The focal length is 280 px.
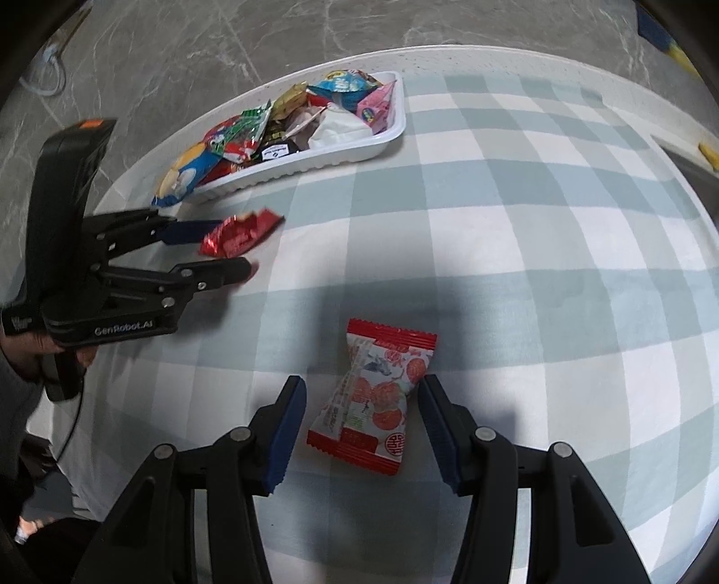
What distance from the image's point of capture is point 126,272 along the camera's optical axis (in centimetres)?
9.5

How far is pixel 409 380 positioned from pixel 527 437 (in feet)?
0.200

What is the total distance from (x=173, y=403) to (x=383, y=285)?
16.8 centimetres

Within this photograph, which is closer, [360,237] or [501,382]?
[501,382]

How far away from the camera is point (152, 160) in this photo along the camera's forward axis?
0.366 m

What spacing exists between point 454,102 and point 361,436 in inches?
12.77

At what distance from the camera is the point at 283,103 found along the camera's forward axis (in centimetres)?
21.7

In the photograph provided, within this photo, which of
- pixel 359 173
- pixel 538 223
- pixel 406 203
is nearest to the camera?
pixel 538 223

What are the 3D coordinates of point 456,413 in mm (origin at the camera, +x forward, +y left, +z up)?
(87, -33, -36)

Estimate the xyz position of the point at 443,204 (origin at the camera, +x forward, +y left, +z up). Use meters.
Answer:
(0.166, -0.054, 0.070)

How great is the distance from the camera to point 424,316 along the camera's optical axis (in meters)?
0.138

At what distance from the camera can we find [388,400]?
0.110 m

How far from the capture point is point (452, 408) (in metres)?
0.090

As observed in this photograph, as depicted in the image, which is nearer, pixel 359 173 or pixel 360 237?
pixel 360 237

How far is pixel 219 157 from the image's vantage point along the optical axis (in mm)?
237

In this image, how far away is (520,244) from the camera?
13.9 centimetres
